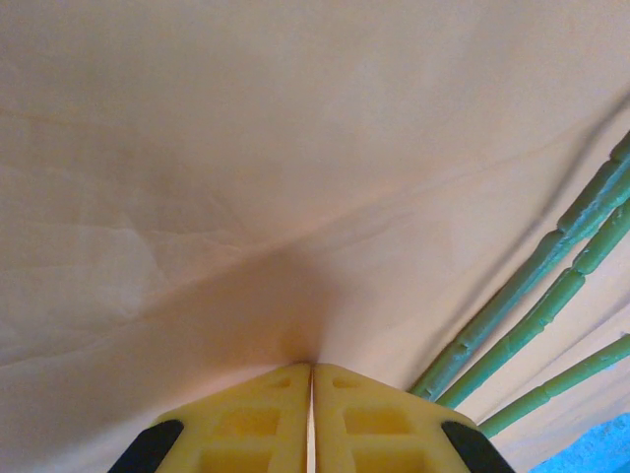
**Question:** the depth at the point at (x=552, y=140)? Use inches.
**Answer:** 3.1 inches

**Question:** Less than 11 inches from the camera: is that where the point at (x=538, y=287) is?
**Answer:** yes

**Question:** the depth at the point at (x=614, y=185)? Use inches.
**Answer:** 3.8 inches

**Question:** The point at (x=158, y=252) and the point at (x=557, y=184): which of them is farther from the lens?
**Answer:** the point at (x=557, y=184)

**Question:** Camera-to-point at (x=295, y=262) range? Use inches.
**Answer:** 2.9 inches

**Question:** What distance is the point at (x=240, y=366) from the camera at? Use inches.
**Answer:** 3.4 inches

